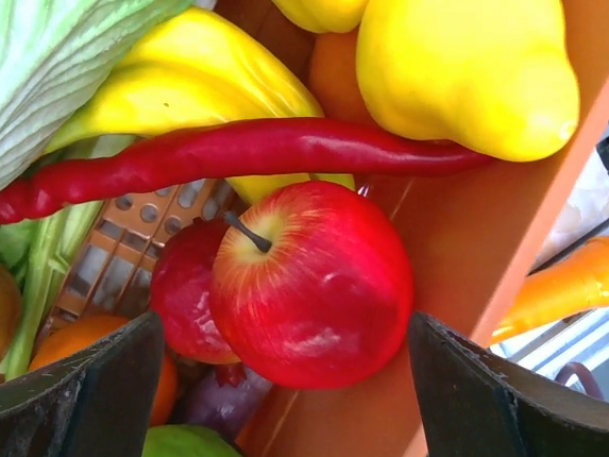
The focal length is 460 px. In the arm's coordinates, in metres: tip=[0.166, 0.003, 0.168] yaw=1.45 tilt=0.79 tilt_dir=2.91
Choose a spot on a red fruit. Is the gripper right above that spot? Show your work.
Red fruit: pixel (311, 298)
Spot straight below the gripper: (285, 321)
Error right in the picture ≈ 0.008 m
Error up in the picture ≈ 0.008 m
Picture right, in the arm's axes = (cos(yaw), sin(yaw)) = (cos(1.45), sin(1.45)) = (0.121, 0.993)
Picture up, in the arm's axes = (-sin(yaw), cos(yaw)) = (-0.993, 0.121)
Move = error right × picture right + error up × picture up = 0.008 × (0.121, 0.993) + 0.008 × (-0.993, 0.121) = (-0.007, 0.009) m
Goal = tip + move = (0.166, 0.003) + (-0.007, 0.009) = (0.159, 0.012) m
Distance to move = √((-0.007)² + 0.009²) = 0.011 m
Lined up (within 0.02 m)? 0.011 < 0.02, so yes
